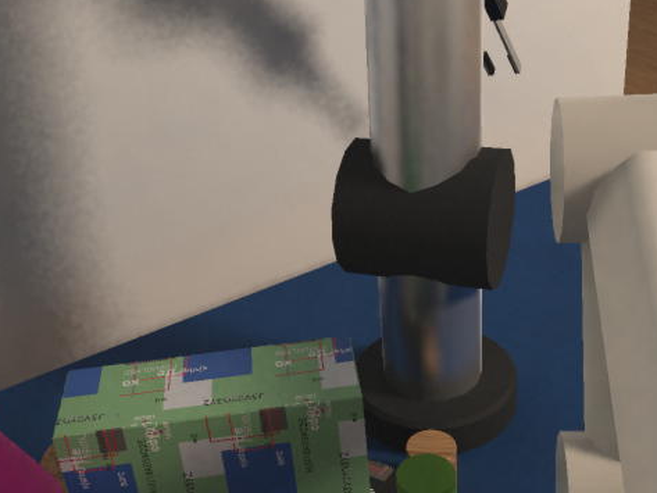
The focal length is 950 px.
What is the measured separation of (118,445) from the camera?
19.73 inches

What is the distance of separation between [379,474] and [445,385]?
4.19 inches

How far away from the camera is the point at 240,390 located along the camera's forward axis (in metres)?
0.514

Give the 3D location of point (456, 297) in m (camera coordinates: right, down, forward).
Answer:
(0.097, 0.039, 0.717)

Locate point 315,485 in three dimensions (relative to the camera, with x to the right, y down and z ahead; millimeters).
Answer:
(-7, 133, 529)

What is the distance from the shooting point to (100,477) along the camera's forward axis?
0.511 meters

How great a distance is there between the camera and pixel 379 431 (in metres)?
0.765

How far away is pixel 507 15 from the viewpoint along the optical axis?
1.133 meters

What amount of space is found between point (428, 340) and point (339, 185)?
0.143 metres

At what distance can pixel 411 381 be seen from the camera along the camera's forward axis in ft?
2.490

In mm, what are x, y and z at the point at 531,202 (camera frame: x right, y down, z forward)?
(239, -52, 1110)

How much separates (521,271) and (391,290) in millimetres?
297

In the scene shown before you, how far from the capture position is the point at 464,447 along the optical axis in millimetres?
752

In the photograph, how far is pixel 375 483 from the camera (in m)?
0.673

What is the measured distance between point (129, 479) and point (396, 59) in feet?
1.047

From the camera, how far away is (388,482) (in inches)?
26.51
